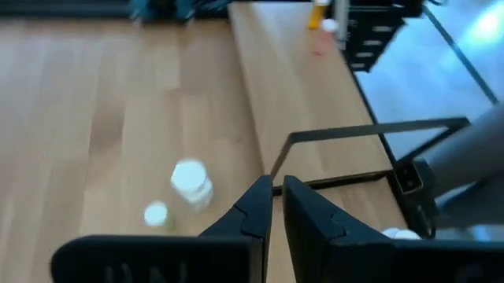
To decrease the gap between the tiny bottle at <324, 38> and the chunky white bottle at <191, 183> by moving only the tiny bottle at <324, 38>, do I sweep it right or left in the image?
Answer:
left
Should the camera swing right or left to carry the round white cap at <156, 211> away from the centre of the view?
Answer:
right
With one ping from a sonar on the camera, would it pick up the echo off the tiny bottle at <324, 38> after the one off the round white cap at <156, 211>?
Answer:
yes
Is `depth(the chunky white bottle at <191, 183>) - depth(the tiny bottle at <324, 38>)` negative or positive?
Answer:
negative
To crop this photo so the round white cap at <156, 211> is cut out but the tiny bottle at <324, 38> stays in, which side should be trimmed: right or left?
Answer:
left
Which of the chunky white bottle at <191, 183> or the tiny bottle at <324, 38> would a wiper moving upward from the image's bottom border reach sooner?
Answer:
the chunky white bottle
